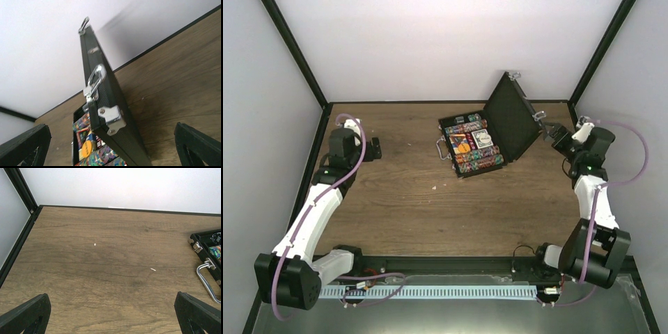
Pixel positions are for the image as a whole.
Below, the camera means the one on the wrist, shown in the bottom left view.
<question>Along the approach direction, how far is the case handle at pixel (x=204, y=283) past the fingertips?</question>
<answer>20.5 centimeters</answer>
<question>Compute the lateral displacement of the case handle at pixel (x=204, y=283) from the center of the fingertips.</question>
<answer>right by 23.7 centimeters</answer>
